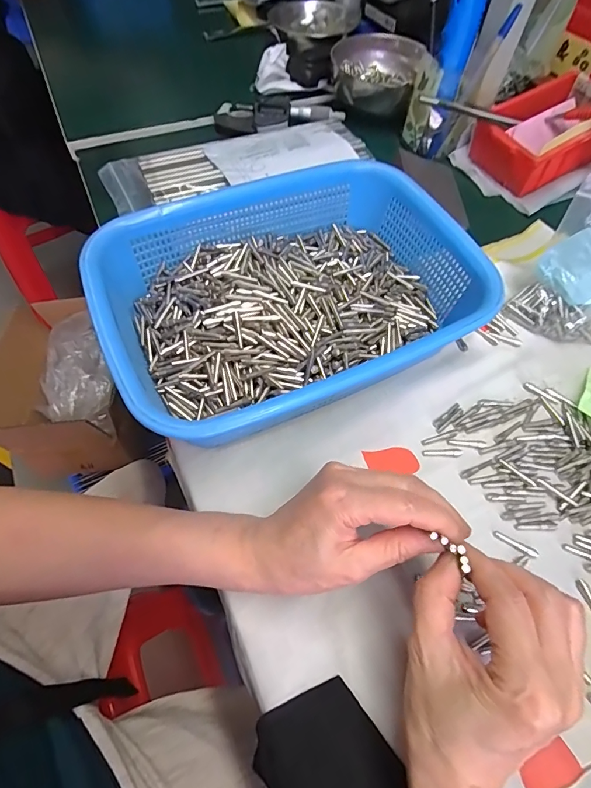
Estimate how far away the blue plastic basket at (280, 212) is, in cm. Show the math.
Opposite edges: (105, 361), (472, 238)
Real size ≈ 31.8 cm
Apparent size = √((472 − 105)² + (361 − 238)²) = 387 px
Focal length ≈ 410 px
Depth = focal length × real size / apparent size = 410 × 31.8 / 387 = 33.7 cm
